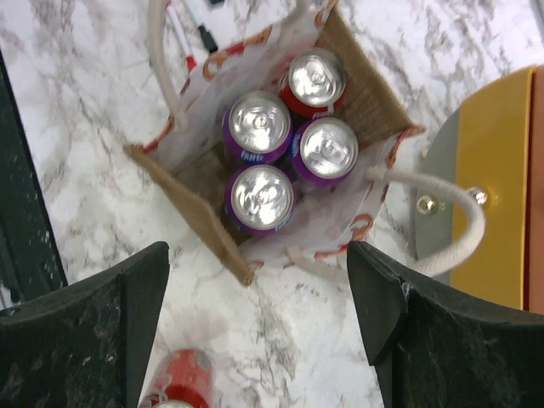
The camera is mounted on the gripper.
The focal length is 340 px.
The physical width of the purple beverage can at [259, 193] comes out to 0.06 meters.
The image puts the canvas bag at [184, 159] at a depth of 0.34 meters.
The width across the red cola can at [312, 88] works out to 0.06 meters.
